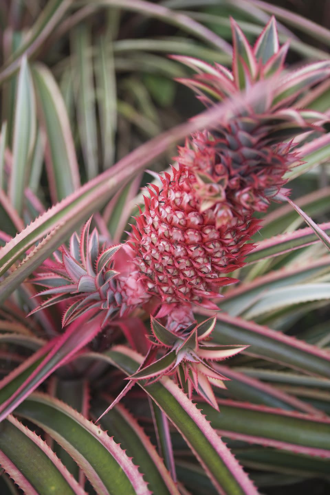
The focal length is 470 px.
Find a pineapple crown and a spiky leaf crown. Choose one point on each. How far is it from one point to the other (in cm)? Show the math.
Pineapple crown: pixel (187, 358), depth: about 35.3 cm
Spiky leaf crown: pixel (88, 279), depth: about 36.7 cm
Offset across the image: about 9.5 cm
Depth offset = 36.7 - 35.3 = 1.4 cm
Straight-line distance = sqrt(offset across the image^2 + depth offset^2) = sqrt(9.5^2 + 1.4^2) = 9.6 cm
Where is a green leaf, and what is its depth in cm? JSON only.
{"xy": [22, 135], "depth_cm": 51.1}
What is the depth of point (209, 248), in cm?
34.5
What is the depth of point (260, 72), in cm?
30.8
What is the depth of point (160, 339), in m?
0.362
